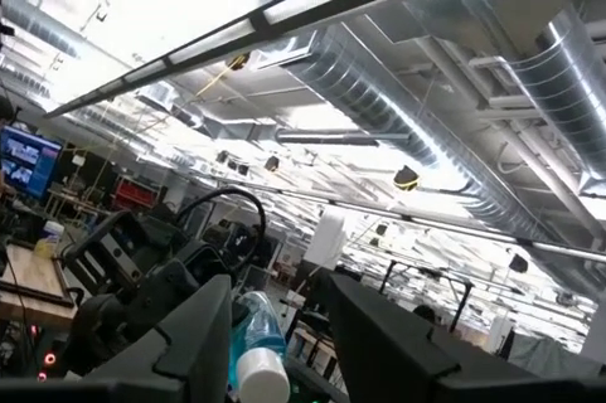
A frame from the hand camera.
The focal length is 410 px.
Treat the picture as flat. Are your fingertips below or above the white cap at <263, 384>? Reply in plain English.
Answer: In the picture, the fingertips are above the white cap at <263, 384>.
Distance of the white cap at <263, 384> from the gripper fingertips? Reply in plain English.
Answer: Straight-line range from the fingertips to the white cap at <263, 384>: 8.5 cm.
